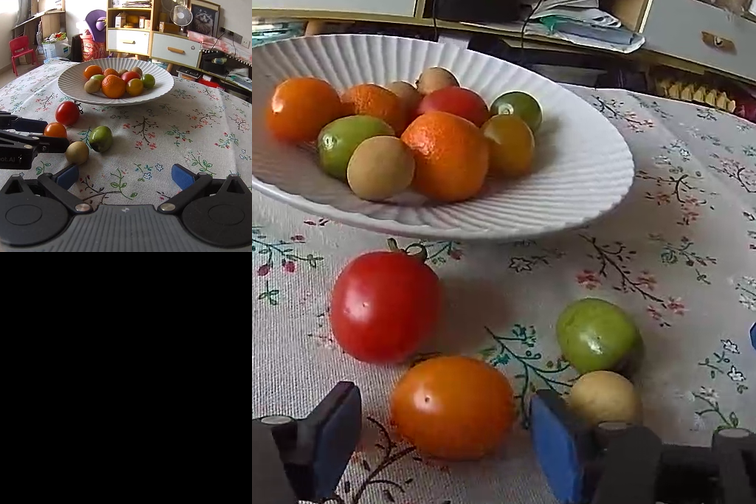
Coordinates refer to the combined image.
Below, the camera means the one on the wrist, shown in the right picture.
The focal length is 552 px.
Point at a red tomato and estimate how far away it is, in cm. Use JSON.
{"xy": [386, 306], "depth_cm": 16.5}
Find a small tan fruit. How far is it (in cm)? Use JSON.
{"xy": [605, 398], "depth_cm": 15.4}
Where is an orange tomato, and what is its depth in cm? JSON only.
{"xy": [452, 406], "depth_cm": 14.5}
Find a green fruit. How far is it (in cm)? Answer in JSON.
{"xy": [598, 336], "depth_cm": 17.6}
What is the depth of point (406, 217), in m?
0.196
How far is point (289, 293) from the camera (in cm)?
19.3
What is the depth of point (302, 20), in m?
1.032
